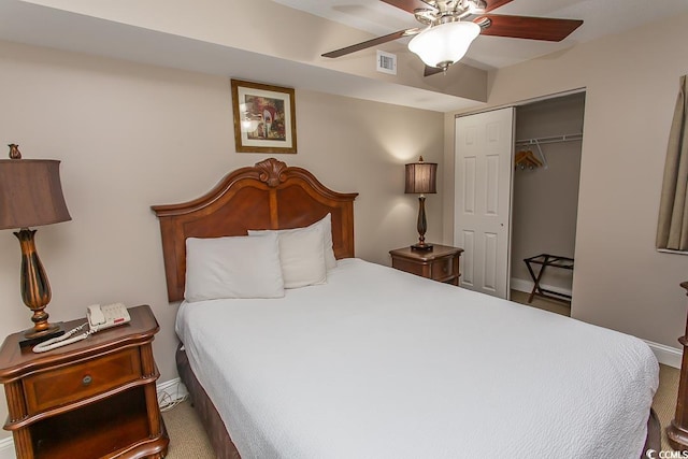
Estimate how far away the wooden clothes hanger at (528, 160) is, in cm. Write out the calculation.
Opposite edges: (514, 163), (542, 163)
True size ≈ 32.2 cm
Size in pixels = 542 - 514 = 28 px
Focal length ≈ 340 px
Distance = focal length * true size / size in pixels = 340 * 32.2 / 28 = 391.0 cm
